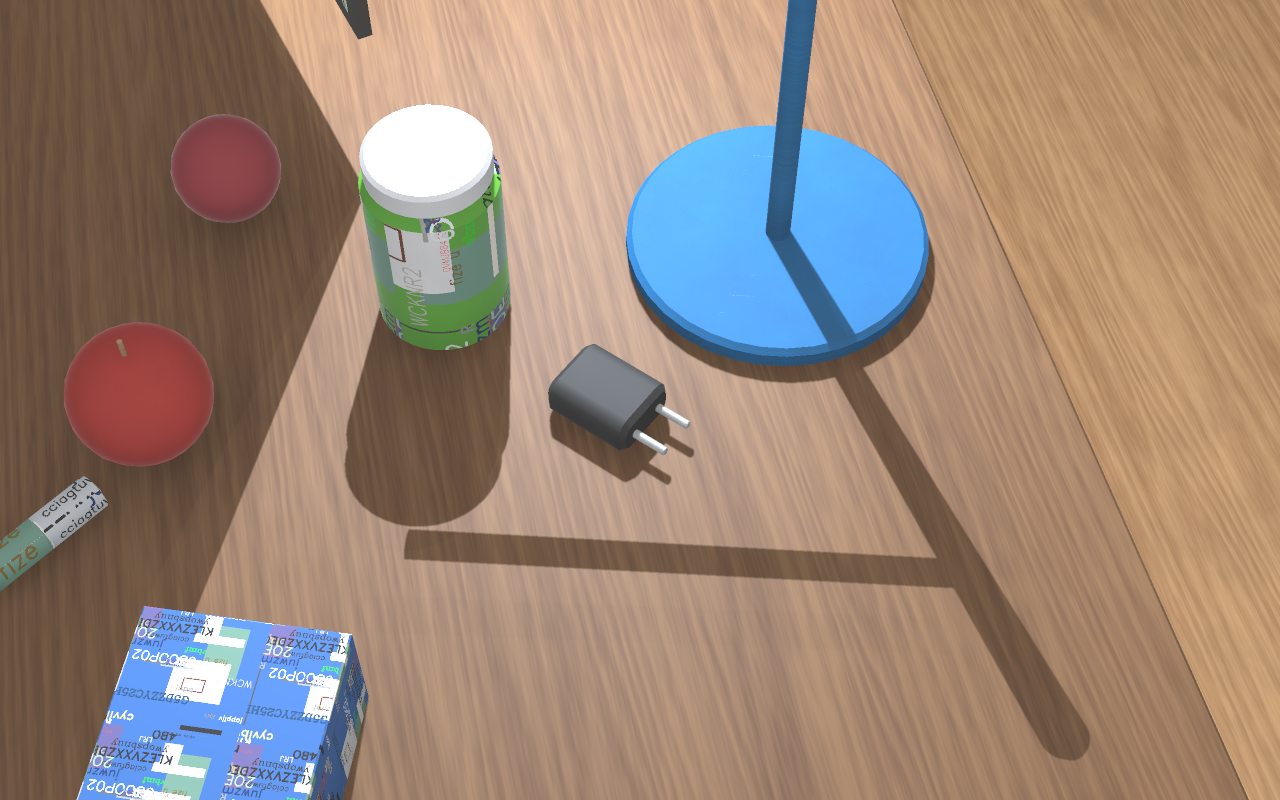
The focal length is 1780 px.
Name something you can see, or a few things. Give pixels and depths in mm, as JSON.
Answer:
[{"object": "jar", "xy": [435, 226], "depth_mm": 823}, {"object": "battery", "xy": [48, 528], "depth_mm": 823}]

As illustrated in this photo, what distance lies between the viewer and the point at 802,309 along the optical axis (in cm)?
90.4

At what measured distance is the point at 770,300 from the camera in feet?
2.976

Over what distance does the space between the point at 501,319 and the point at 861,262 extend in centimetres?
18.9

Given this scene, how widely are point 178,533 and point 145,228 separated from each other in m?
0.195

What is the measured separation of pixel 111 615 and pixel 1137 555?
47.8 centimetres

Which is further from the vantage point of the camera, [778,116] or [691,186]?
[691,186]

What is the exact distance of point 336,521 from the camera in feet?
2.775

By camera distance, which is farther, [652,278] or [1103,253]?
[1103,253]

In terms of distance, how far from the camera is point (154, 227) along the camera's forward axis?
37.43 inches

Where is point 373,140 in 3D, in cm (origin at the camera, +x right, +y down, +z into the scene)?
(-12.4, -12.1, 82.9)

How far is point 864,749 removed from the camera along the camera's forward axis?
2.561 feet

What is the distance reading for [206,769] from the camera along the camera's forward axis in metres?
0.708

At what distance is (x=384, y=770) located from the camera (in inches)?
30.45

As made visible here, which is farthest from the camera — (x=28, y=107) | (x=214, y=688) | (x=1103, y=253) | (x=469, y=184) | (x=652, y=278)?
(x=1103, y=253)

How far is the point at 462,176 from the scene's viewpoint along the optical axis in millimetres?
817

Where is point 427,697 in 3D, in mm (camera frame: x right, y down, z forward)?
(-95, 133, 793)

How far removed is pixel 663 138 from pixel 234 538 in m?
0.330
